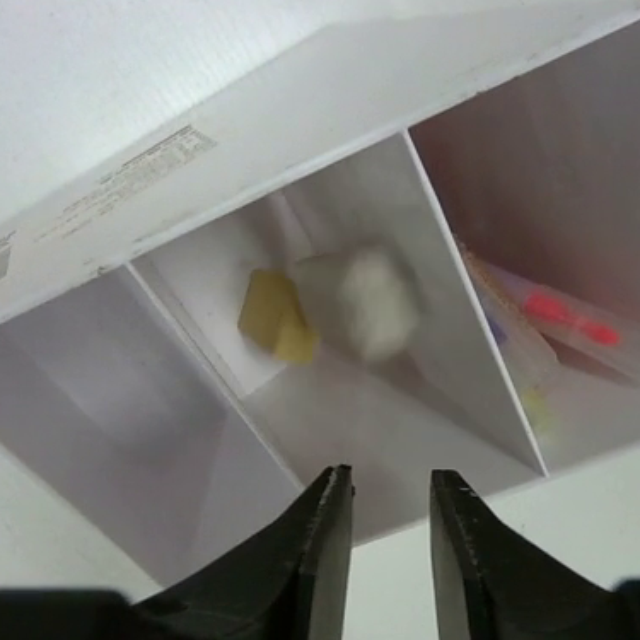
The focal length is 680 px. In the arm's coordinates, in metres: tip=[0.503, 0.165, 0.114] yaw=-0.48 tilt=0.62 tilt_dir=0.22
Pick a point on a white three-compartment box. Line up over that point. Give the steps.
White three-compartment box: pixel (555, 139)
Where the gripper would land: (253, 331)
Error right in the picture ≈ 0.053 m
Error up in the picture ≈ 0.066 m
Picture right, in the arm's axes = (cos(yaw), sin(yaw)) = (cos(-0.48), sin(-0.48)) = (0.887, -0.462)
Picture up, in the arm's axes = (-sin(yaw), cos(yaw)) = (0.462, 0.887)
Move = error right × picture right + error up × picture up = 0.053 × (0.887, -0.462) + 0.066 × (0.462, 0.887) = (0.078, 0.034) m
Target = tip + move = (0.503, 0.165) + (0.078, 0.034) = (0.581, 0.199) m
Length of the move = √(0.078² + 0.034²) = 0.085 m
Lined up already (within 0.02 m)? 0.085 ≥ 0.02, so no
